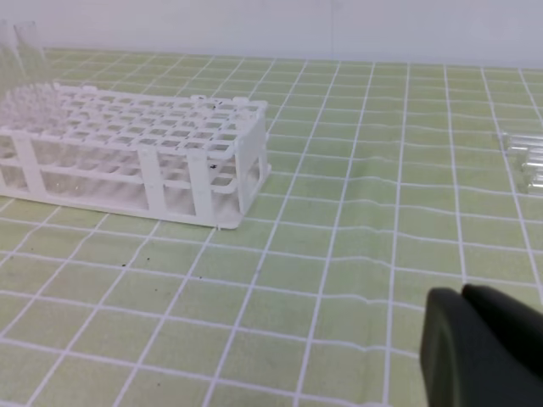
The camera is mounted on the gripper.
### If you measured straight from pixel (356, 370) to pixel (265, 361) with a ruler, what would you get?
[a] 1.4 in
[b] 2.1 in
[b]

### For this image, is the camera closer to pixel (121, 356) or not, when compared with pixel (27, 19)?
[a] No
[b] Yes
[b]

### Looking at this photo, is pixel (356, 370) farther from the camera than pixel (320, 87)?
[a] No
[b] Yes
[a]

### Pixel (121, 356) to pixel (71, 182), how far?
[a] 3.4 in
[b] 35.4 in
[c] 16.2 in
[d] 7.4 in
[d]

### what is distance of pixel (393, 327) to the camera
[a] 1.2 in
[b] 12.7 in
[c] 5.8 in
[d] 2.6 in
[b]

### does pixel (71, 182) sit further than 30 in away from the lens
[a] Yes
[b] No
[b]

